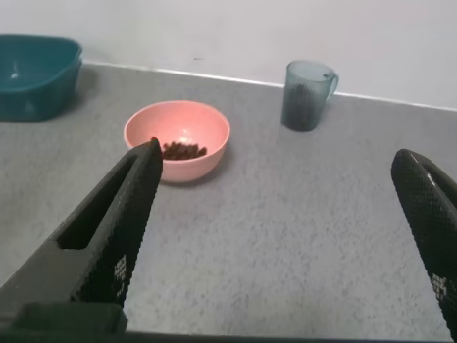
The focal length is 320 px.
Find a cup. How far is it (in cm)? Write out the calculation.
Position in the image: (312, 81)
Opposite edges: (285, 94), (328, 98)
Size in the image = √((328 − 285)² + (98 − 94)²) = 43 px
Real size ≈ 7.8 cm
Distance from the camera = focal length × real size ÷ size in the image = 320 × 7.8 ÷ 43 = 58.0 cm
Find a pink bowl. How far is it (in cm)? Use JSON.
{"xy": [185, 122], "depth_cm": 51.8}
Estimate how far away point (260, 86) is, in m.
0.73
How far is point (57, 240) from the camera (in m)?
0.08
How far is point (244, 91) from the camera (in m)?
0.70
